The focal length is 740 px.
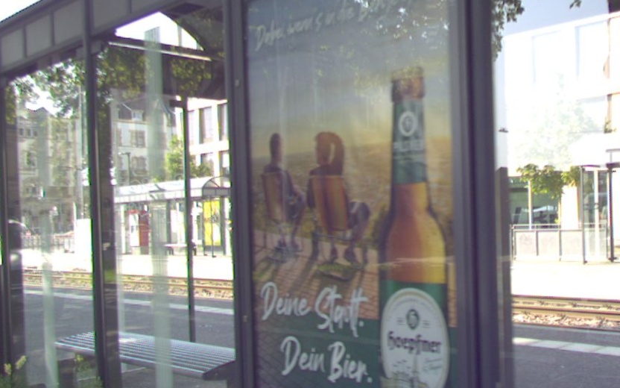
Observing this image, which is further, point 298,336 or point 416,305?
point 416,305

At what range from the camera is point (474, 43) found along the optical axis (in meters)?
2.36

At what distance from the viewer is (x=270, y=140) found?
3.14m

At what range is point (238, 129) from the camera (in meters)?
3.30

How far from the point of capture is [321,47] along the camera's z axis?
115 inches

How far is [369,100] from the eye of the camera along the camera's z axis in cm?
277

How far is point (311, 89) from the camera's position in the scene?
301cm

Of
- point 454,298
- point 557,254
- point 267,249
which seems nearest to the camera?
point 557,254

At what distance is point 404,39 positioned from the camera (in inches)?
103

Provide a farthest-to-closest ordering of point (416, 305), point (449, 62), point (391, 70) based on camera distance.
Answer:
point (416, 305) → point (391, 70) → point (449, 62)

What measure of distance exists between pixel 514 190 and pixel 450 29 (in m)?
0.60

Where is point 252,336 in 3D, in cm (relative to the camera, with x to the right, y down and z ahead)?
(-56, 139, 756)

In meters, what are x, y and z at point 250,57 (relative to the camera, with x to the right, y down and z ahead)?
(-0.24, -0.57, 3.28)

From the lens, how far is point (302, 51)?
3.01 metres

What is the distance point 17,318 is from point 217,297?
39.1 feet

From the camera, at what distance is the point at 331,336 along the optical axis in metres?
7.21

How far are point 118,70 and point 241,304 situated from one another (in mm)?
5126

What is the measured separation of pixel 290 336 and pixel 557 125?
5540 millimetres

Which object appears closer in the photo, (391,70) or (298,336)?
(391,70)

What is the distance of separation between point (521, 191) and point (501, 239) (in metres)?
0.16

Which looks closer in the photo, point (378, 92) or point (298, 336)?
point (378, 92)

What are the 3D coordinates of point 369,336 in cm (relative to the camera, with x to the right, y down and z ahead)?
(58, 130, 695)

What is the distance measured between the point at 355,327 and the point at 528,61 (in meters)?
5.66
